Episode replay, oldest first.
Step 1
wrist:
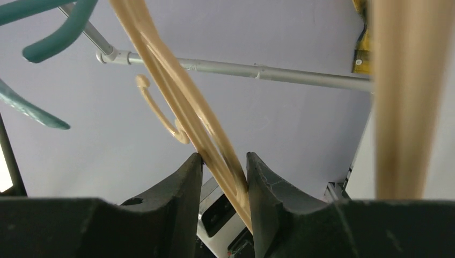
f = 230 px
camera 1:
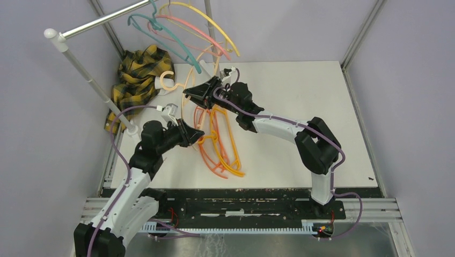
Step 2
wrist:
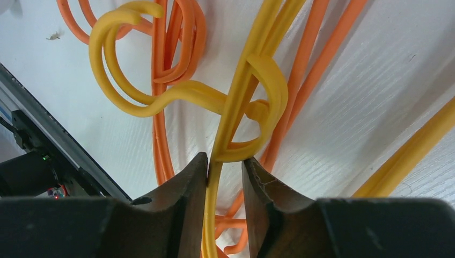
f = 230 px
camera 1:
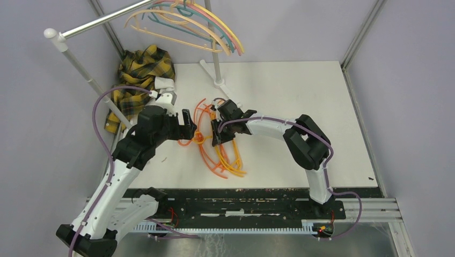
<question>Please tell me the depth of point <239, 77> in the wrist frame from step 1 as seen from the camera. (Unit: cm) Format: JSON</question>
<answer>{"estimate_cm": 55.4}</answer>
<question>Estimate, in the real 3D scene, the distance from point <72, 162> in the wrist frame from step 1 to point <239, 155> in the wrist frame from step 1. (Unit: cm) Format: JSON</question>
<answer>{"estimate_cm": 48.7}</answer>
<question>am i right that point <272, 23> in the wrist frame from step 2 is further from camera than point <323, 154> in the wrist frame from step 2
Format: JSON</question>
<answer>{"estimate": false}</answer>
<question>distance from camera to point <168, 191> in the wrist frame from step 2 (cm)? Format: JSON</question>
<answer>{"estimate_cm": 8.5}</answer>
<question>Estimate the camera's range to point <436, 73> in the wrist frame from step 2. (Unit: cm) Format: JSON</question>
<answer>{"estimate_cm": 10.6}</answer>
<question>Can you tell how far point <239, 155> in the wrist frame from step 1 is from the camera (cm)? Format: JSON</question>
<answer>{"estimate_cm": 63.9}</answer>
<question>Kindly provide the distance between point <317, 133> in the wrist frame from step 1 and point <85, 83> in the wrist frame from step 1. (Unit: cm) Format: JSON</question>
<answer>{"estimate_cm": 60.1}</answer>
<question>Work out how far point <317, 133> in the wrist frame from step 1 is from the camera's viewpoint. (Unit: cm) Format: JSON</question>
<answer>{"estimate_cm": 60.3}</answer>
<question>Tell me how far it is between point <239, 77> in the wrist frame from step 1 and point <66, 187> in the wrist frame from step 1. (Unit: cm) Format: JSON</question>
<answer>{"estimate_cm": 63.1}</answer>
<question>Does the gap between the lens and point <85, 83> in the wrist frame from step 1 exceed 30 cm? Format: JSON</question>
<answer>{"estimate": true}</answer>
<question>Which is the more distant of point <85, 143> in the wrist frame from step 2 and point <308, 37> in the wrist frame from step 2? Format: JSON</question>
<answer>{"estimate": "point <85, 143> in the wrist frame from step 2"}</answer>
